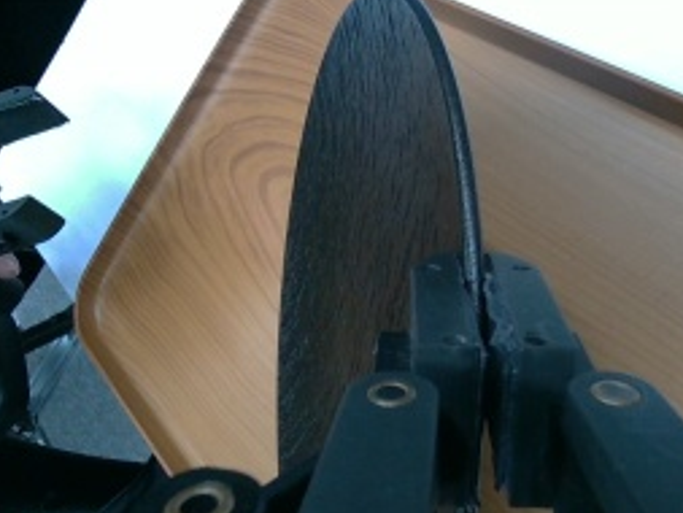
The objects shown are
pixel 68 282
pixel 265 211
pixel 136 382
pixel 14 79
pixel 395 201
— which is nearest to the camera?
pixel 395 201

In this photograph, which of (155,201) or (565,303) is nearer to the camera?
(565,303)

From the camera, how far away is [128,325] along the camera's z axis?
1.208 ft

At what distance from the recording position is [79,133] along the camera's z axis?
44.9 centimetres

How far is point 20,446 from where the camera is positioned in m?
0.450

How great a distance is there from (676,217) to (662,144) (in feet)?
0.095

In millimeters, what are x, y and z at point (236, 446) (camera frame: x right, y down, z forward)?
(-51, 94, 297)

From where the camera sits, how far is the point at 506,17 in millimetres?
261

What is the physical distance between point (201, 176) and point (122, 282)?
0.277 feet

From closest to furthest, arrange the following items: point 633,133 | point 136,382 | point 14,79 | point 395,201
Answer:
1. point 395,201
2. point 633,133
3. point 136,382
4. point 14,79

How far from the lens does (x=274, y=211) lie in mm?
315

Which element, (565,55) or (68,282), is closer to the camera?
(565,55)

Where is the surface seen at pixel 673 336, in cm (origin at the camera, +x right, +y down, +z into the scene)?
(11.5, 2.8, 18.9)

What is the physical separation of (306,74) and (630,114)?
0.175 metres

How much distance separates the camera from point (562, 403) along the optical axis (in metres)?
0.072

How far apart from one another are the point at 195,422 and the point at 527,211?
203 millimetres

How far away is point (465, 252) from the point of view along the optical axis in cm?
10.2

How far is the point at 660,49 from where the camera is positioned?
0.711 feet

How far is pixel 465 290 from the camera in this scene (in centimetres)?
9.3

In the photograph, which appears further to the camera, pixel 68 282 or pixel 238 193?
pixel 68 282

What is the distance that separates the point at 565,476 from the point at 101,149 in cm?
41.7

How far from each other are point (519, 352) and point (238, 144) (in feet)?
0.956

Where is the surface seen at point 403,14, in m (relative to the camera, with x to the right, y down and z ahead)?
(0.016, -0.059, 0.144)
